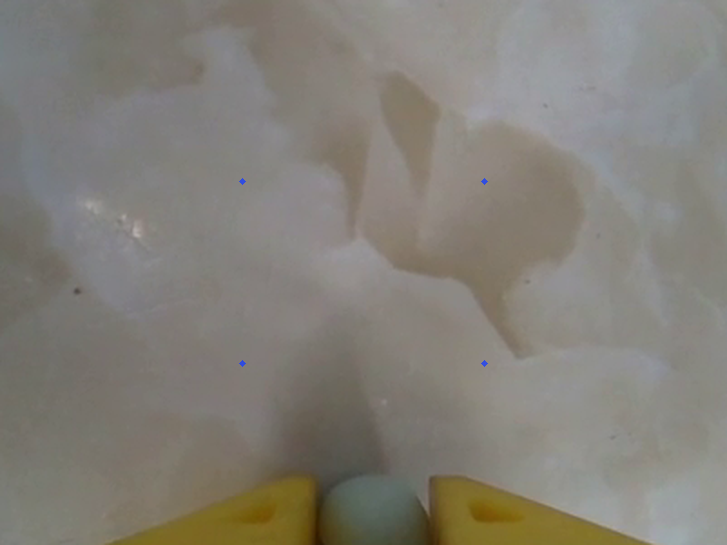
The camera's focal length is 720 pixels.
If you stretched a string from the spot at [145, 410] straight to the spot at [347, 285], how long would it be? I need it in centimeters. 2.8 cm
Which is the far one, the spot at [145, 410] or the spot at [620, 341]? the spot at [620, 341]
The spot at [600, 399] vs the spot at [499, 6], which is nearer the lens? the spot at [499, 6]
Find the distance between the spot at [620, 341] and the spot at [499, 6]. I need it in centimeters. 5.7 cm
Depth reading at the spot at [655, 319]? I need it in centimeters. 11.9 cm
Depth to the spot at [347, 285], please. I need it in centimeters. 9.1 cm
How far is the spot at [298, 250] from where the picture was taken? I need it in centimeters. 8.7 cm
